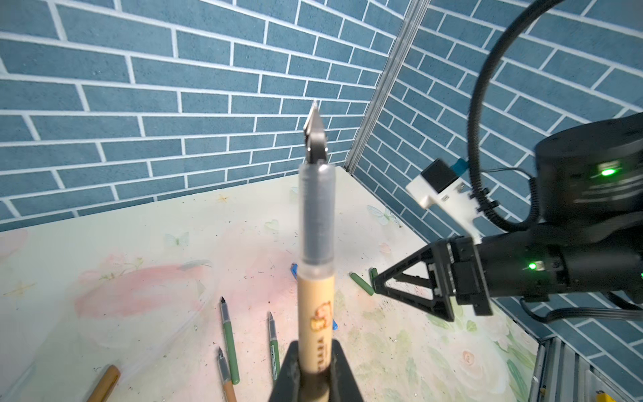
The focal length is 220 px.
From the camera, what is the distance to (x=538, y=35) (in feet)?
1.484

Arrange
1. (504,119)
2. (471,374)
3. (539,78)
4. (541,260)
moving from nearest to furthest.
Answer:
(541,260) < (471,374) < (539,78) < (504,119)

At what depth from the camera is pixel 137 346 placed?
0.976 ft

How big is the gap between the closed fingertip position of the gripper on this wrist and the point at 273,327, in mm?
298

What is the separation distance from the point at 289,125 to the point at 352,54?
22.3cm

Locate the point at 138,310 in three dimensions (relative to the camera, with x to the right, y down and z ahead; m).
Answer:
(-0.255, 0.128, 0.326)

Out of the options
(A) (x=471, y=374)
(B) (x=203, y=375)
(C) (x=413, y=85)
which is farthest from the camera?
(C) (x=413, y=85)

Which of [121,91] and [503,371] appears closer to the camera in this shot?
[121,91]

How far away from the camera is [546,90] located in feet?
1.516

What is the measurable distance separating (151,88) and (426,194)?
426mm

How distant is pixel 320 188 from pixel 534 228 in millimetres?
230

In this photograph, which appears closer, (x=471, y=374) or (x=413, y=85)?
(x=471, y=374)

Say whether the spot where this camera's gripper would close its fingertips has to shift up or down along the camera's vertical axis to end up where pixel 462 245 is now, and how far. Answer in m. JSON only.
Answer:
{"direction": "up", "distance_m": 0.025}

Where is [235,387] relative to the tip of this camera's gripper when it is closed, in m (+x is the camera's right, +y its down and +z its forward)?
(-0.104, 0.163, 0.204)

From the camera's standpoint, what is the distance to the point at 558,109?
456 millimetres

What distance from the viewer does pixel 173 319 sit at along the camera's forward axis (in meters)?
0.333

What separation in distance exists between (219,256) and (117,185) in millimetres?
217

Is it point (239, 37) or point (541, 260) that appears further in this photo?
point (239, 37)

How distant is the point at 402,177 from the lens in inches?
28.76

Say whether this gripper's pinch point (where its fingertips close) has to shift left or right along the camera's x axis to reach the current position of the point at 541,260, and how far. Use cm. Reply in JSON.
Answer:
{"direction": "right", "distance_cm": 18.3}

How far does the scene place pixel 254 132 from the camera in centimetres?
52.3

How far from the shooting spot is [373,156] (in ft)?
2.580

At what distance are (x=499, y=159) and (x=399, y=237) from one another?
0.961 feet

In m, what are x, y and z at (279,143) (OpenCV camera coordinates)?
(-0.092, -0.175, 0.590)

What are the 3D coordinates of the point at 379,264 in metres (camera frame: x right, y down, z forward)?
(0.154, 0.109, 0.533)

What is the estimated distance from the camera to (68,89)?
0.969 feet

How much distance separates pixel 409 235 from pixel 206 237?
534 millimetres
